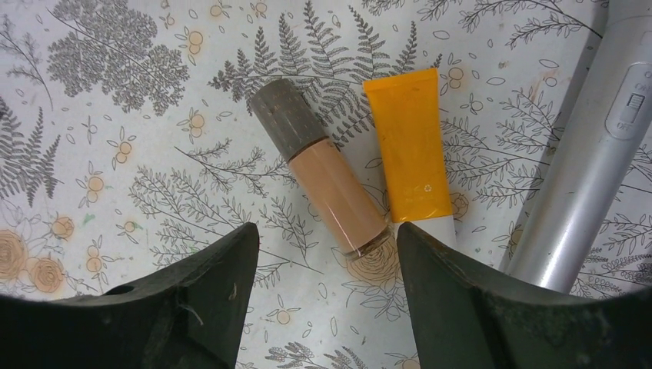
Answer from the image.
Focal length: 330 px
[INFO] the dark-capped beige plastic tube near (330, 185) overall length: 113 millimetres
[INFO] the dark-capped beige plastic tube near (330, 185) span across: 31 millimetres
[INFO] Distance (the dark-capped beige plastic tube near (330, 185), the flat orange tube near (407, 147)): 51 millimetres
